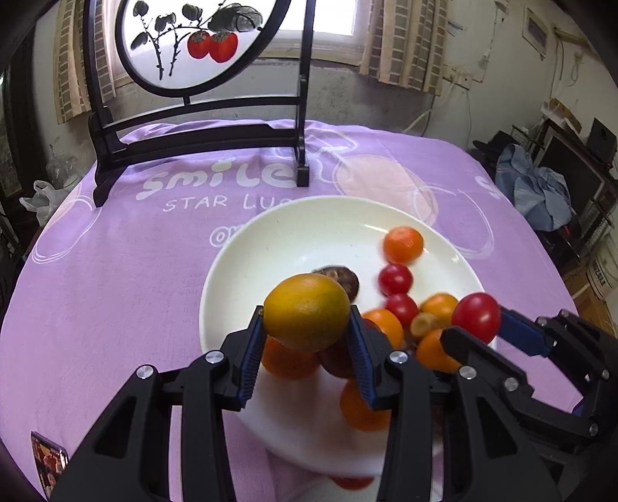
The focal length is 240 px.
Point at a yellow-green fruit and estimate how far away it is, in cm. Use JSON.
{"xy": [308, 309], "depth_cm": 9.6}
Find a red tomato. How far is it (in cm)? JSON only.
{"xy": [477, 312], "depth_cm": 9.3}
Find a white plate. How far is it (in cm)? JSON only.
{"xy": [297, 419], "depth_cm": 13.2}
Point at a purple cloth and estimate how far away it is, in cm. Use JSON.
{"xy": [106, 299], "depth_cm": 17.5}
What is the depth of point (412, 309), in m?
0.172
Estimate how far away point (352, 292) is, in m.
0.183
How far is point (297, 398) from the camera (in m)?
0.143
